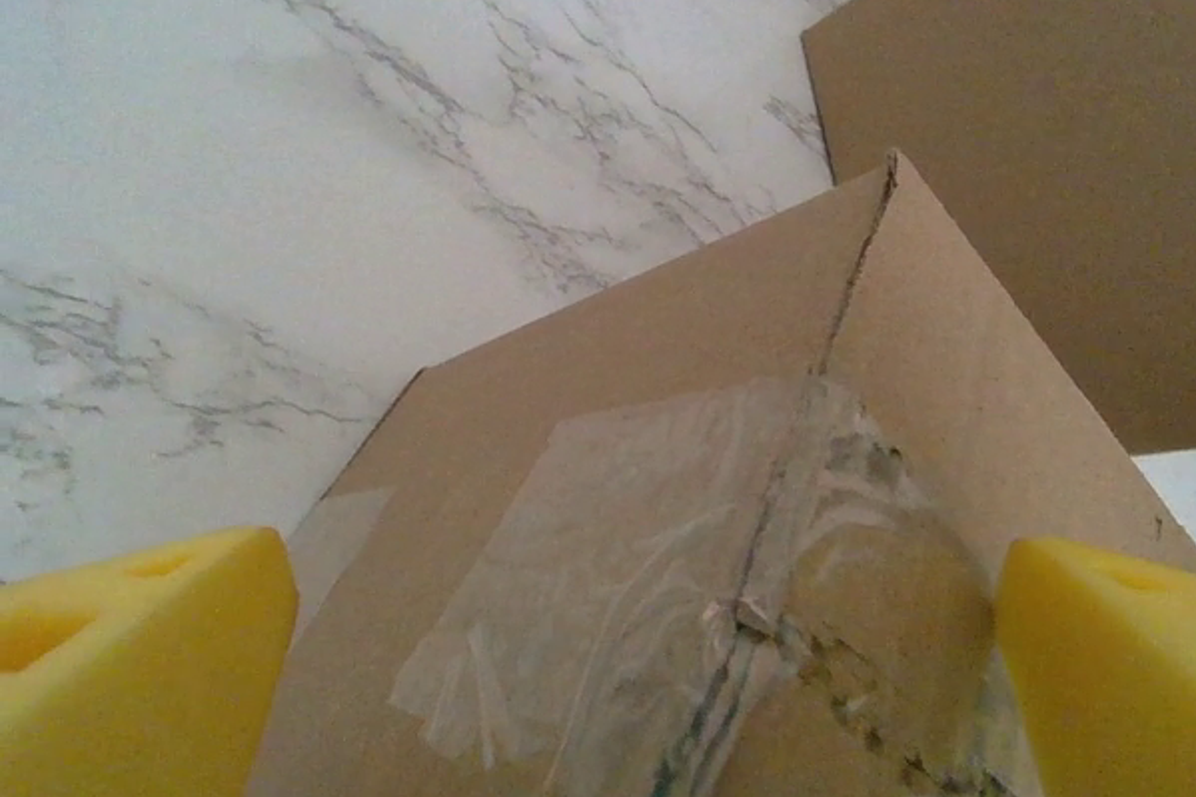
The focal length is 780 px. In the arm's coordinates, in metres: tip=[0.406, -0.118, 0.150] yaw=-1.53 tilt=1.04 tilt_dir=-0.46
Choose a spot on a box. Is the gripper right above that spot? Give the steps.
Box: pixel (1067, 62)
Going straight down, the gripper lands at: (644, 574)
Error right in the picture ≈ 0.218 m
Error up in the picture ≈ 0.193 m
Picture right, in the arm's axes = (cos(yaw), sin(yaw)) = (cos(-1.53), sin(-1.53)) = (0.041, -0.999)
Picture up, in the arm's axes = (-sin(yaw), cos(yaw)) = (0.999, 0.041)
Move = error right · picture right + error up · picture up = 0.218 · (0.041, -0.999) + 0.193 · (0.999, 0.041) = (0.202, -0.210) m
Goal = tip + move = (0.406, -0.118) + (0.202, -0.210) = (0.608, -0.328) m
Distance to move = √(0.202² + (-0.210)²) = 0.291 m
Lined up (within 0.02 m)? 0.291 ≥ 0.02, so no
